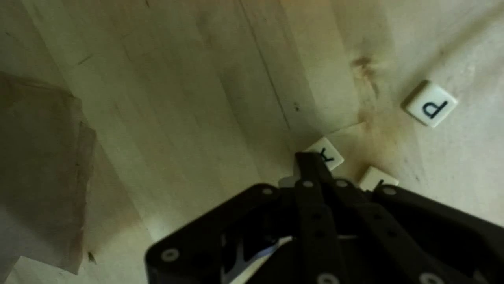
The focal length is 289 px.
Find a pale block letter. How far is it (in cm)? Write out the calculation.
Pixel: (332, 155)
Endpoints: (313, 143), (335, 168)
Apparent size = √((335 − 313)² + (168 − 143)²) = 33 px
True size ≈ 1.9 cm
Distance from the camera = focal length × true size ÷ apparent size = 289 × 1.9 ÷ 33 = 16.6 cm
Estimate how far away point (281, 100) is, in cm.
16.6
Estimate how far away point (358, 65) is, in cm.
15.4
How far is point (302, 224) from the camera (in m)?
0.092
